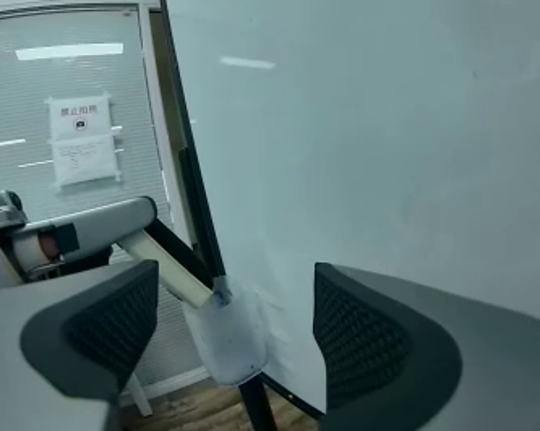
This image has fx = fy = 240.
Input: Estimate how far from the lens the point at <425, 67> is. I need it in cm. Reply in plain English.
Output: Estimated at 9.1 cm.
Input: Depth to the point at <286, 68>, please. I need it in cm. Reply in plain English.
Output: Estimated at 15.0 cm.
Input: What is the depth value of the point at <317, 115>? I need it in cm. Reply in plain English.
Output: It's about 14.7 cm away.
Input: Which one's further back, the point at <383, 287> or the point at <101, 248>? Reply in plain English.
Output: The point at <101, 248> is more distant.
Input: Checking: how far is the point at <80, 120> from the point at <362, 190>? I need it in cm. Reply in plain English.
Output: Somewhere around 137.2 cm.
Input: Q: distance between the point at <286, 68> and the point at <101, 248>? I need it in cm. Reply in plain English.
Output: approx 18.4 cm
Input: ok so the point at <80, 120> and the point at <362, 190>, which one is further away from the camera in this shot
Reply in plain English.
Output: The point at <80, 120> sits farther back.
